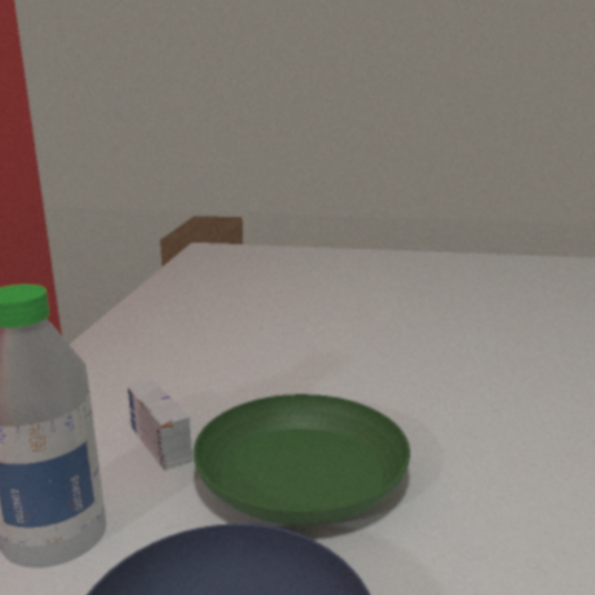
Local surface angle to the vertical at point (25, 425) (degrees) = 1
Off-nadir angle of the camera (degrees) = 71
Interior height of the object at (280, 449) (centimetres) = 2
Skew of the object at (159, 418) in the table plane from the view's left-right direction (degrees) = 58
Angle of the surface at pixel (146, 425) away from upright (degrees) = 1
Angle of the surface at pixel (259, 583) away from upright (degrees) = 52
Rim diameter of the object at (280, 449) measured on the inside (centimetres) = 14
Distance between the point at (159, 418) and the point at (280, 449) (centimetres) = 9
